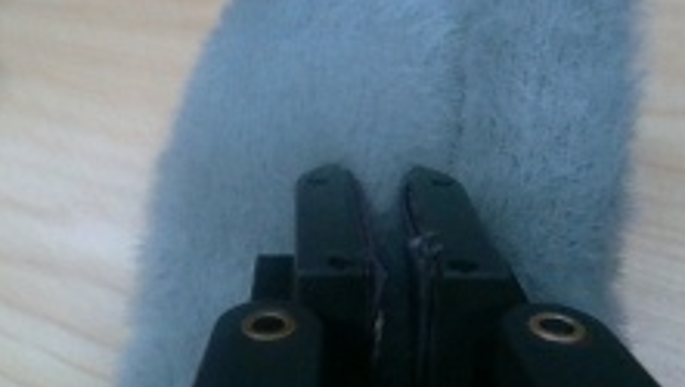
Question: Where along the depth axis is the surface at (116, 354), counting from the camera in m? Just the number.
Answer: 0.160

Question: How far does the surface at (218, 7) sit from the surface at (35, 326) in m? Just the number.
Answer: 0.121

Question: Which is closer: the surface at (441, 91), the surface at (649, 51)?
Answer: surface at (441, 91)

